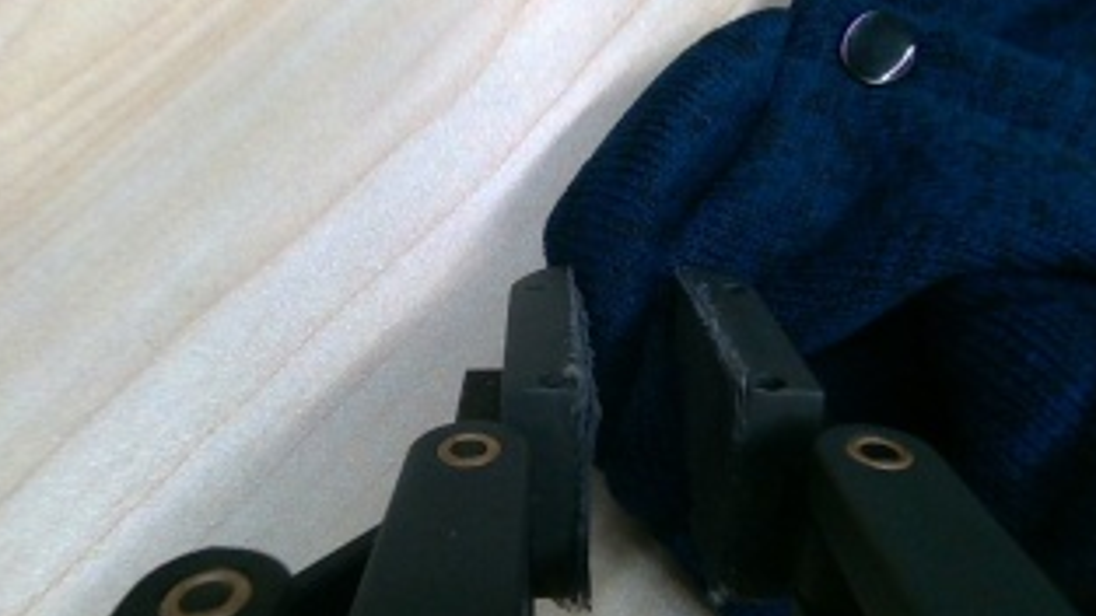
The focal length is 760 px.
Question: How broad is the small round metal snap button (inches)?
Answer: 0.4 in

Question: What's the depth of the small round metal snap button in this frame (inches)?
Answer: 4.4 in

